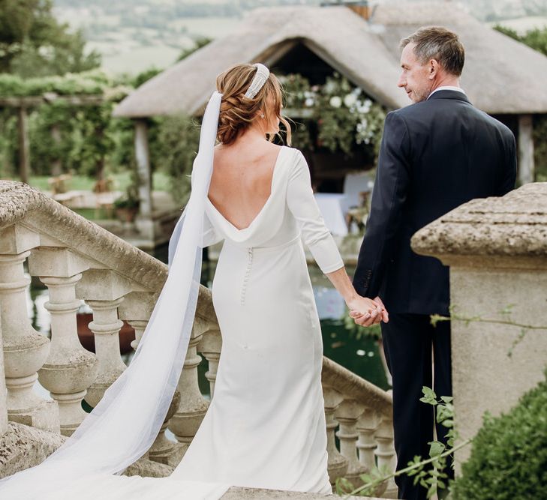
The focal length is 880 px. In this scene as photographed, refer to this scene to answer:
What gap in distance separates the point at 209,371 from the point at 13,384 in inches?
37.3

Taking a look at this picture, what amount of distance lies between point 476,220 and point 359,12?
16.5m

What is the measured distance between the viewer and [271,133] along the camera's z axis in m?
3.18

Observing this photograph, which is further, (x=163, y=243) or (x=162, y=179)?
(x=162, y=179)

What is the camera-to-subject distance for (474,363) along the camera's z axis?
190cm

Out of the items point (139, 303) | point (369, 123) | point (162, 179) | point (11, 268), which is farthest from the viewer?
point (162, 179)

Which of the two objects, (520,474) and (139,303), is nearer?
(520,474)

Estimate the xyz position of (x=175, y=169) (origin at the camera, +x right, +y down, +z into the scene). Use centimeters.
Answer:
(-185, -151, 1664)

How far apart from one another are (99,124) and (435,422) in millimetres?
22486

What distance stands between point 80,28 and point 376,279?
4682 centimetres

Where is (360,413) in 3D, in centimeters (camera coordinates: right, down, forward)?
(43, 80, 433)

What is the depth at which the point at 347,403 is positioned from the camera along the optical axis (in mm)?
4230

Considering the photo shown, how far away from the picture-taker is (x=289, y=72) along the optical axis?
17.2 m

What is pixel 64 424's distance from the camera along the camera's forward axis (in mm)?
2881

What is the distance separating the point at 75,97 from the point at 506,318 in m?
20.6

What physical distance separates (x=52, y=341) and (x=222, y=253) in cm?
69

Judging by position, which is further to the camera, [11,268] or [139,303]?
[139,303]

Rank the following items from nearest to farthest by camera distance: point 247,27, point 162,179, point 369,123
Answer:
point 369,123 → point 247,27 → point 162,179

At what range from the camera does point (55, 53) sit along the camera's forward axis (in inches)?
1601

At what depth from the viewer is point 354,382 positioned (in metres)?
4.06

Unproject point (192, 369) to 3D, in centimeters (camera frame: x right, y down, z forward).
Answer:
(-29, 43, 316)

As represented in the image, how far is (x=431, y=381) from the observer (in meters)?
3.27

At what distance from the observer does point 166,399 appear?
2.85 meters
